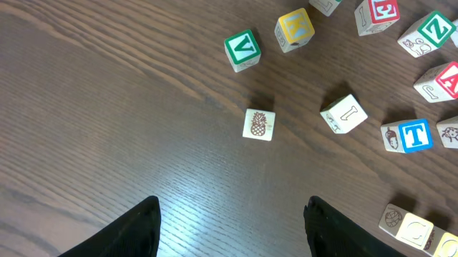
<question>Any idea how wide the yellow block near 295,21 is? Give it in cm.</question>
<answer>3.0</answer>
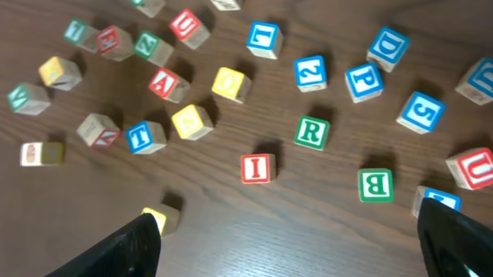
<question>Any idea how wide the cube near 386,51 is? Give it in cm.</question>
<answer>3.1</answer>
